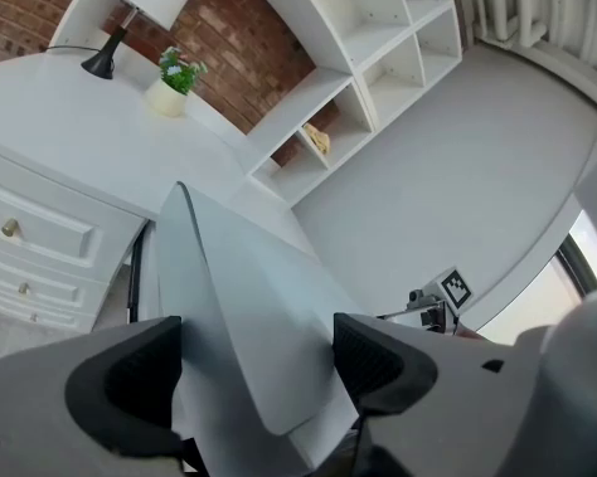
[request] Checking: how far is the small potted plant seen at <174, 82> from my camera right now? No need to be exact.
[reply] 34 cm.
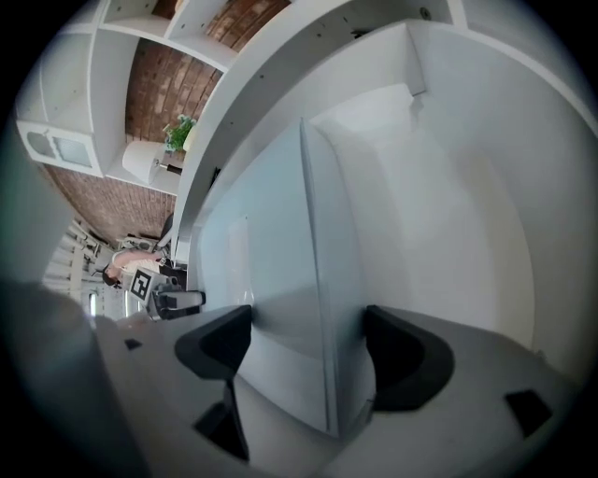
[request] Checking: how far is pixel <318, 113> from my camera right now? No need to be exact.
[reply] 10 cm.
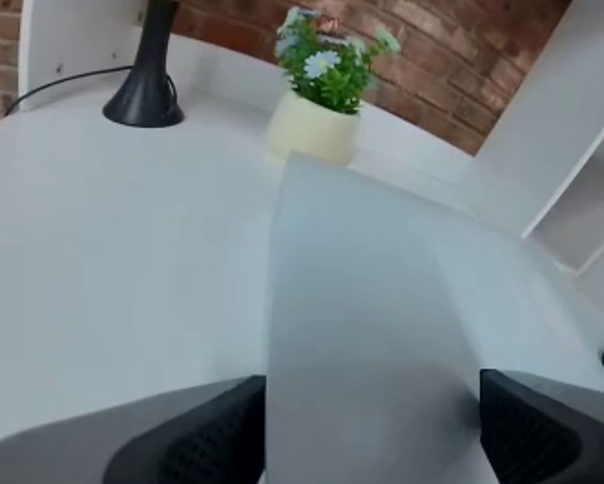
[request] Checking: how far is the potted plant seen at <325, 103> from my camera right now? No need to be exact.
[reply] 30 cm.
